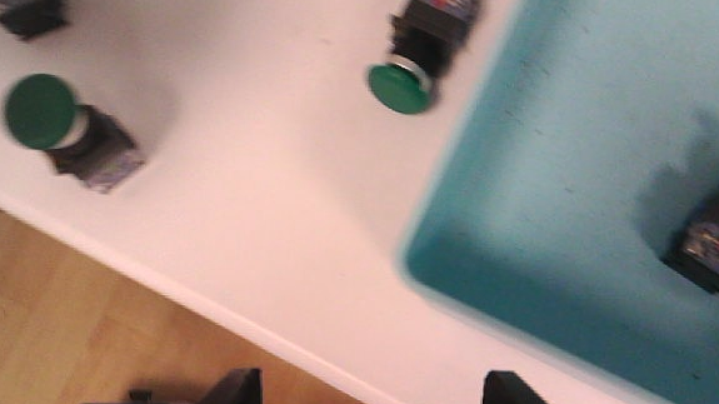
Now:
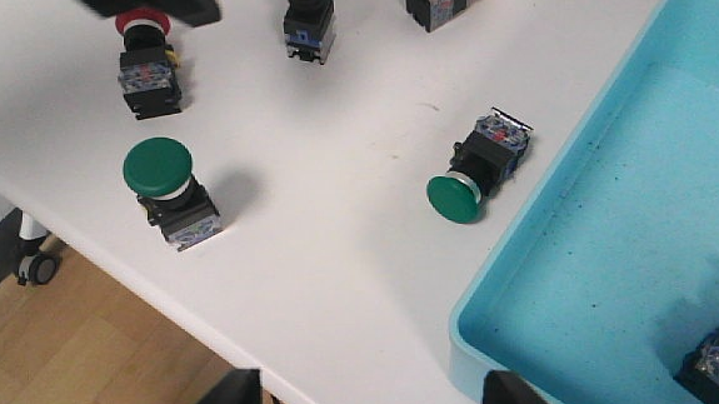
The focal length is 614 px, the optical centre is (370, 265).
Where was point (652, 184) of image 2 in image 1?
[629, 31]
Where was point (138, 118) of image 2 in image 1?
[22, 38]
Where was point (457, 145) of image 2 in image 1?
[394, 20]
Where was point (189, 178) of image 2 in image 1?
[80, 119]
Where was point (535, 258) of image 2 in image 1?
[499, 144]
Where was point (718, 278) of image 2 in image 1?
[707, 137]
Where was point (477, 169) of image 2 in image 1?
[419, 48]
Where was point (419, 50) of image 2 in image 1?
out of view
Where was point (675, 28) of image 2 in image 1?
out of view
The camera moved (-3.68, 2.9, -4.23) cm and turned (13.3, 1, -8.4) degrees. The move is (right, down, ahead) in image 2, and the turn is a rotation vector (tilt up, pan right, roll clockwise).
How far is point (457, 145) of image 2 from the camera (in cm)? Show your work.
In image 1: (394, 20)
Lens distortion: small
Corrected for the turn = (394, 20) rotated by (-13.3, -1, 8.4) degrees = (405, 178)
Disparity in x = 405 - 457 = -52 px
Pixels from centre = 405 - 370 = 35 px
Depth = (focal length × move right - pixels from centre × move ahead) / disparity = (614 × (-3.68) - 35 × (-4.23)) / (-52) = (-2259.52 - (-148.05)) / (-52) = -2111.47 / (-52) = 40.6 cm
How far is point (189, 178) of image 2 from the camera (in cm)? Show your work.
In image 1: (80, 119)
Lens distortion: small
Corrected for the turn = (80, 119) rotated by (-13.3, -1, 8.4) degrees = (91, 223)
Disparity in x = 91 - 189 = -98 px
Pixels from centre = 91 - 370 = -279 px
Depth = (focal length × move right - pixels from centre × move ahead) / disparity = (614 × (-3.68) - (-279) × (-4.23)) / (-98) = (-2259.52 - 1180.17) / (-98) = -3439.69 / (-98) = 35.1 cm
